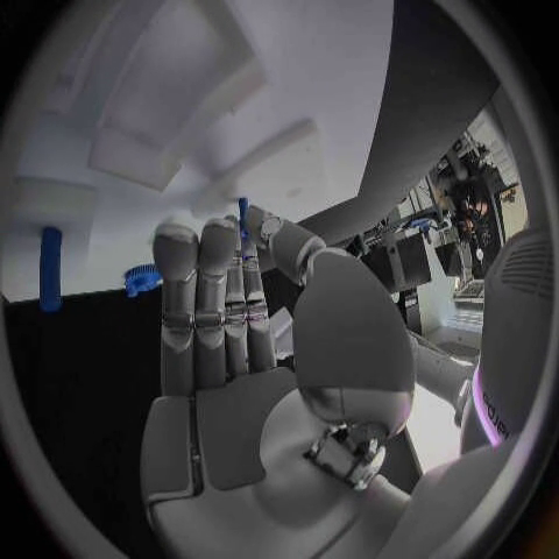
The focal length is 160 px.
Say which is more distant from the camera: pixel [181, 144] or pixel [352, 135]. I'd go with pixel [352, 135].
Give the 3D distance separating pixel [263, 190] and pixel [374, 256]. Roughly 1197 millimeters in a straight line.
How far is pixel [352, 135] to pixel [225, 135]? About 92 millimeters, straight-line.
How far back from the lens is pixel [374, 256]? Pixel [374, 256] sits about 1047 millimeters away.
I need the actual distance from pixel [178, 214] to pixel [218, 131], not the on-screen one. Roughly 76 millimeters in a straight line.
